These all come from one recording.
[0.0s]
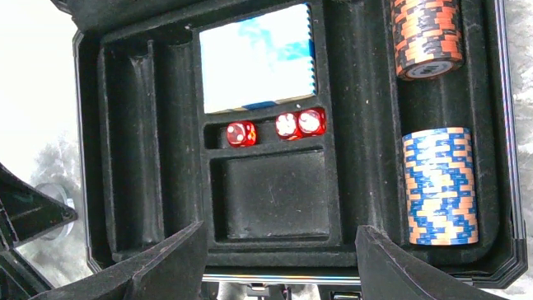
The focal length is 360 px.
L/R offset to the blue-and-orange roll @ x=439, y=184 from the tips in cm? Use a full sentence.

I need to move sideways to line up with the blue-and-orange roll @ x=439, y=184, and the move is 8.8 cm right.

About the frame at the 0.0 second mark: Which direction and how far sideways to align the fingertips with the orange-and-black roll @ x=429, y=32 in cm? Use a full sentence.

Relative to the jaws, the side-to-side position of the orange-and-black roll @ x=429, y=32 is 8.3 cm right.

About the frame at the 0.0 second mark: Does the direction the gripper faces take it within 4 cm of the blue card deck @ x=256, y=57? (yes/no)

Yes

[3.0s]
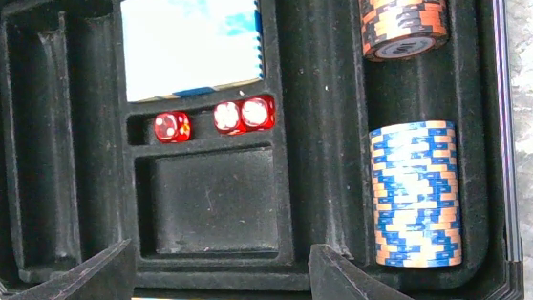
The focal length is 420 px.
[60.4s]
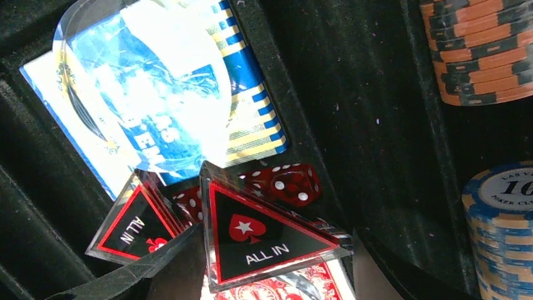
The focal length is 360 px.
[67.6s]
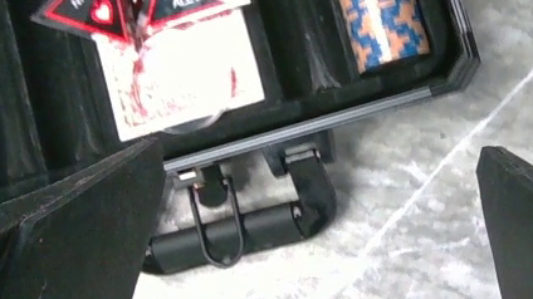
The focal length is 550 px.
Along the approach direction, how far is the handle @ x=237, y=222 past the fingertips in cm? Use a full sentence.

The handle @ x=237, y=222 lies ahead of the gripper tips, along the gripper axis, by 5.8 cm.

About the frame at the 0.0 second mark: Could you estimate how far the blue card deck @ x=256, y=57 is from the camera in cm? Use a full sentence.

From the lens, the blue card deck @ x=256, y=57 is about 26.1 cm away.

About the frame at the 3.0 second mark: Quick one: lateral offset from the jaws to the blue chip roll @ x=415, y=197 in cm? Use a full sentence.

The lateral offset of the blue chip roll @ x=415, y=197 from the gripper fingertips is 8.7 cm right.

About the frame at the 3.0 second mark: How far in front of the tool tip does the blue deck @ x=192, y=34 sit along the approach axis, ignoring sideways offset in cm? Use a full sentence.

Along the tool axis, the blue deck @ x=192, y=34 sits beyond the tool tip by 15.1 cm.

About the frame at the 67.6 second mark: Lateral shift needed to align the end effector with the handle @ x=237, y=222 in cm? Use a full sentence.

Centering the tool tip on the handle @ x=237, y=222 calls for a sideways translation of 5.2 cm left.

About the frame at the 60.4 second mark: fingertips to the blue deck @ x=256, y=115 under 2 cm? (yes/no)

No

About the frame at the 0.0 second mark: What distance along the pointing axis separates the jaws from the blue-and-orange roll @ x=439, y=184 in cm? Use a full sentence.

The along-axis distance from the fingertips to the blue-and-orange roll @ x=439, y=184 works out to 5.0 cm.

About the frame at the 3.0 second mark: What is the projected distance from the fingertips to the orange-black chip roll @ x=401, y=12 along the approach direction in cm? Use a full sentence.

Depth-wise, along the approach, the orange-black chip roll @ x=401, y=12 lies in front of the fingers by 10.5 cm.

